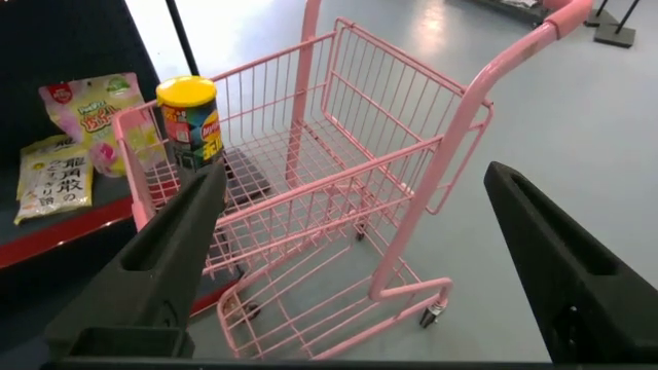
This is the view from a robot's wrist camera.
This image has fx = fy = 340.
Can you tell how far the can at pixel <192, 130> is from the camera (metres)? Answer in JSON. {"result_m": 0.424}
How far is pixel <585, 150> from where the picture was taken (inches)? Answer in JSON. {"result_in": 62.9}
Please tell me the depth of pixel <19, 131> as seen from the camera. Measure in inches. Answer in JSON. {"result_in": 31.3}
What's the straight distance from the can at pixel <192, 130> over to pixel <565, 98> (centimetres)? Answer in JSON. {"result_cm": 214.4}
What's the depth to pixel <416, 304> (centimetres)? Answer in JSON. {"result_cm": 94.8}
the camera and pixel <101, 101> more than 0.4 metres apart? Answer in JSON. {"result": true}
